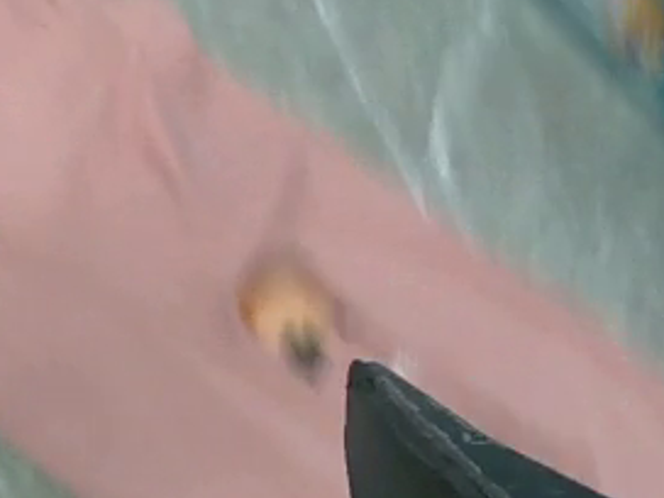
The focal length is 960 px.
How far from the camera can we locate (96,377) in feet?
1.384

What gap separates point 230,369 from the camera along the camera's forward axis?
1.477 ft

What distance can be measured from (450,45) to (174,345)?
0.286 metres

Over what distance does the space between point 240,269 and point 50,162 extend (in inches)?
4.35

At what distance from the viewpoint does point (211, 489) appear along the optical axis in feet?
1.369

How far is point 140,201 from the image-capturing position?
18.80 inches

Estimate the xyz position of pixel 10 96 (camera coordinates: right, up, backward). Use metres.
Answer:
(-0.166, 0.080, -0.479)

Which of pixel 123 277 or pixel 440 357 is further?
pixel 440 357

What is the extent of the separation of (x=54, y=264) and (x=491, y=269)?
0.780ft

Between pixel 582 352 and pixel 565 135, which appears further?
pixel 565 135

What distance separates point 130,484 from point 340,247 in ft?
0.567

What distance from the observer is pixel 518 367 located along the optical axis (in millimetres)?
514

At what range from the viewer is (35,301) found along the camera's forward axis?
42.9 cm

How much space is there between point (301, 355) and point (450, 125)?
18.9 centimetres

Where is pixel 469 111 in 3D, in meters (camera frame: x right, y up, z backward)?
(0.080, 0.082, -0.597)

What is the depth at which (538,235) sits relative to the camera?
1.857ft

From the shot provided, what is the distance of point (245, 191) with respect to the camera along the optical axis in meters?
0.505

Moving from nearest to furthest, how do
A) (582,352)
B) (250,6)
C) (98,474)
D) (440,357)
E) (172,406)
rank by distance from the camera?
(98,474) → (172,406) → (440,357) → (582,352) → (250,6)

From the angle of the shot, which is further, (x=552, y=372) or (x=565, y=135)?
(x=565, y=135)

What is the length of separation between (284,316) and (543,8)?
0.320m

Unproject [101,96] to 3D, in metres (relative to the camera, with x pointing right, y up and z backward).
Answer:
(-0.123, 0.082, -0.501)

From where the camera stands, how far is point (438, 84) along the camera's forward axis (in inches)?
23.56

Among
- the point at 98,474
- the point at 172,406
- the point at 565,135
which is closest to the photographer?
the point at 98,474
